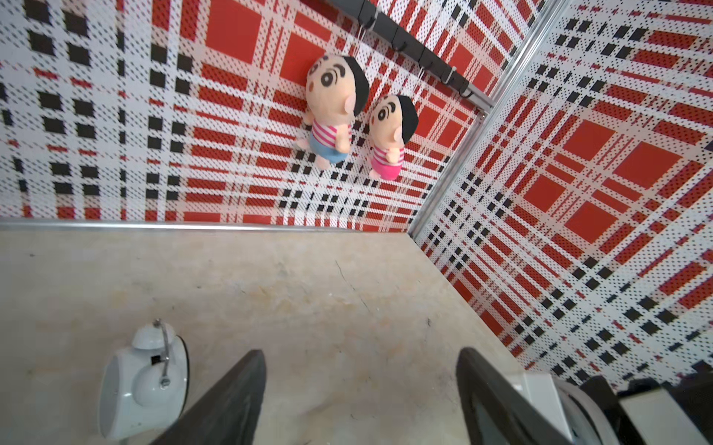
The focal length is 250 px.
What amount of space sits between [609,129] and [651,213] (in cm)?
19.3

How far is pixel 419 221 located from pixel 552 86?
0.522 meters

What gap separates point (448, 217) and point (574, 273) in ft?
1.187

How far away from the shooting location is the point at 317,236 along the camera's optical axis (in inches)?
25.95

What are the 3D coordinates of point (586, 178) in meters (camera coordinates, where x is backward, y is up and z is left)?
(-0.599, 0.094, -0.540)

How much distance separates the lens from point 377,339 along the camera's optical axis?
0.484 m

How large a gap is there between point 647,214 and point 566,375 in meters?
0.388

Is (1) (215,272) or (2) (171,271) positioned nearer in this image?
(2) (171,271)

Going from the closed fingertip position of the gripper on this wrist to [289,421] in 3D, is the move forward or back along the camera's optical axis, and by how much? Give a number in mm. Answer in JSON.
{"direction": "forward", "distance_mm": 226}

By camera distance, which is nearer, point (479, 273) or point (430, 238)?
point (479, 273)

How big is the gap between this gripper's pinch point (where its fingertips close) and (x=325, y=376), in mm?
344

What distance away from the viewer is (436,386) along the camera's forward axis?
0.458m

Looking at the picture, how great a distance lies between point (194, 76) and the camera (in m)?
0.399

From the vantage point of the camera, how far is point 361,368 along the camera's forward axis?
16.61 inches

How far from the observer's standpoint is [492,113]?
75.7cm

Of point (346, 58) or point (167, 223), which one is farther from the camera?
point (167, 223)

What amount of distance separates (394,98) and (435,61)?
126 mm

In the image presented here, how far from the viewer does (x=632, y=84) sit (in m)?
0.546

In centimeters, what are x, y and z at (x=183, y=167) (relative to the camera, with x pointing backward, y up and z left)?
(-47.5, 9.4, 33.7)

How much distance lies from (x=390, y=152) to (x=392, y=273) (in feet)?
0.993

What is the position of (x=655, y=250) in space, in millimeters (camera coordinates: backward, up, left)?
(-509, -59, -600)

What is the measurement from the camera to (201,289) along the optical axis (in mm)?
407

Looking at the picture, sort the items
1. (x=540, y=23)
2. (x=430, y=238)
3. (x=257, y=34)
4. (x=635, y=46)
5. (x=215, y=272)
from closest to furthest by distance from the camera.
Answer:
(x=257, y=34) < (x=215, y=272) < (x=635, y=46) < (x=540, y=23) < (x=430, y=238)

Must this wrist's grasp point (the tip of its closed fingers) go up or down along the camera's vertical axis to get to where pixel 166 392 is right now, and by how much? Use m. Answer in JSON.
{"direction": "down", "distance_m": 0.093}

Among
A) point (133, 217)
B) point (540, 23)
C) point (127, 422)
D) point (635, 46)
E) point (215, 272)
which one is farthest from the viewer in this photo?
point (540, 23)

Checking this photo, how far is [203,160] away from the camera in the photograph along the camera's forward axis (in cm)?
48.5

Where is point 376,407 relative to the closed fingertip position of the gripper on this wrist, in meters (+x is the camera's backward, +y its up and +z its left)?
(-0.288, -0.219, -0.025)
